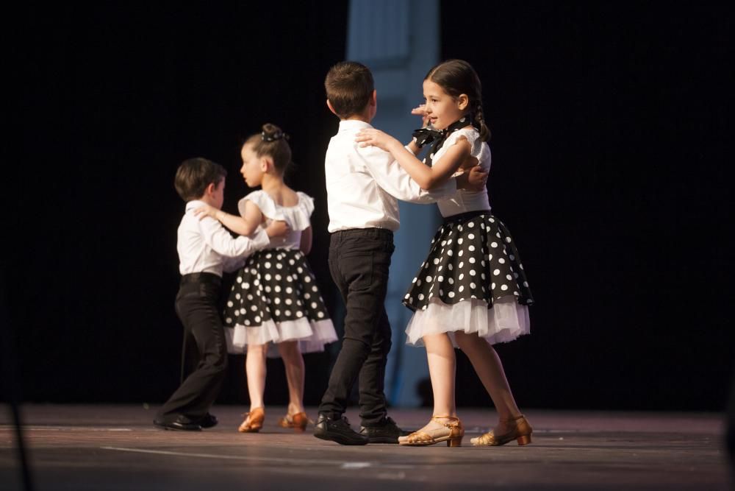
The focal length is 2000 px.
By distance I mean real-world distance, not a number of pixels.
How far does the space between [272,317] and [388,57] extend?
498 cm

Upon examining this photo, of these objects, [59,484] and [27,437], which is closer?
[59,484]

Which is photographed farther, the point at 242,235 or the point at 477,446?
the point at 242,235

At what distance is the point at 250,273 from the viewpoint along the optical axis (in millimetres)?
8211

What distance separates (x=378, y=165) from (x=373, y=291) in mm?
379

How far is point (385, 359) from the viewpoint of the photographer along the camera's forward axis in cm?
639

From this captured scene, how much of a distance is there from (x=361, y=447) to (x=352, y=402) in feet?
23.3

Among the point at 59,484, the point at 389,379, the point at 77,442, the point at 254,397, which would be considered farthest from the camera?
the point at 389,379

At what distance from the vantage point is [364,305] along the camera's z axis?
5809 millimetres

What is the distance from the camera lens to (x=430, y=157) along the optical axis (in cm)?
625

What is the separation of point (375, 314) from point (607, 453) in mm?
939

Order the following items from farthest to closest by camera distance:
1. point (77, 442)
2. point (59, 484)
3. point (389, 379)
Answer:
point (389, 379) > point (77, 442) > point (59, 484)

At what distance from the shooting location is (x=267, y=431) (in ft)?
25.1

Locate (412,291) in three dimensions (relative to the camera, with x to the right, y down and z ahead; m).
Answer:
(0.14, 0.14, 6.15)

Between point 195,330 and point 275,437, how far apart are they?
130cm

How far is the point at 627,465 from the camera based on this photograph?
4.46 meters

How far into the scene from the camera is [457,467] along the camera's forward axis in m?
4.22

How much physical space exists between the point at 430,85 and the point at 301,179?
6.39 m

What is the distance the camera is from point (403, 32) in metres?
12.6

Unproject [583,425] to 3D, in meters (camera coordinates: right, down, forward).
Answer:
(0.96, 0.79, 8.83)

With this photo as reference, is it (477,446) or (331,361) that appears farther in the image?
(331,361)

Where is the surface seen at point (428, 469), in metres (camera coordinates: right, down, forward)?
(0.13, 0.46, 4.15)

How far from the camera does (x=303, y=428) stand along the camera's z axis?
25.8 feet
